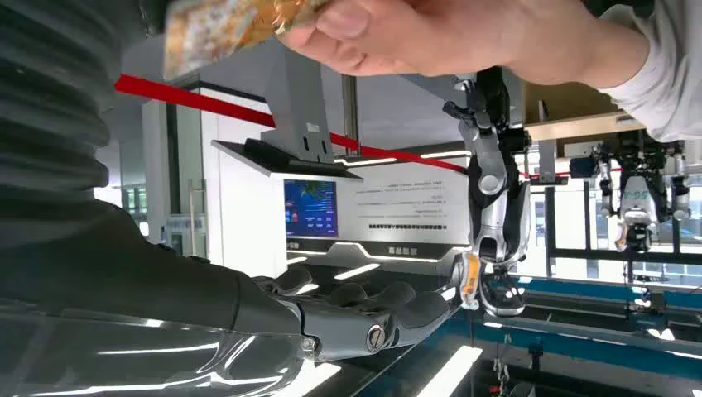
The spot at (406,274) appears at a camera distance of 812 cm.
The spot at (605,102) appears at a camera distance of 194 cm.
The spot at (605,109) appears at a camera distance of 194 cm.
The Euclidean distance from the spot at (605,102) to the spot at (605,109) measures 4 cm.
